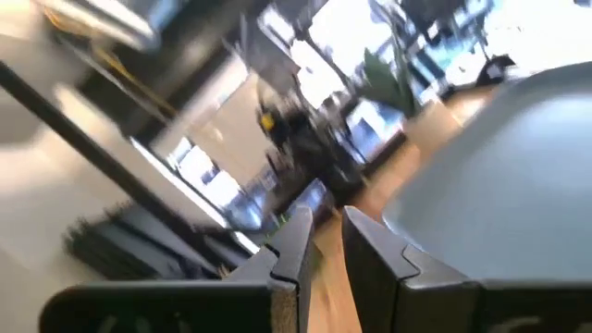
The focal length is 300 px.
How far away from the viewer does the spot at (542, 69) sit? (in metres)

0.461 metres.

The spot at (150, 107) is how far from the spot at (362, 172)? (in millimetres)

3403 millimetres.

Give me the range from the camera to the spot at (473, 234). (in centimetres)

35.5 centimetres.

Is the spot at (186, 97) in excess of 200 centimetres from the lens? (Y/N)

Y.

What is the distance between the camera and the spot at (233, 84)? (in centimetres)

339.3 centimetres.

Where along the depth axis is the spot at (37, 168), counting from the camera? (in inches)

114.0 inches.

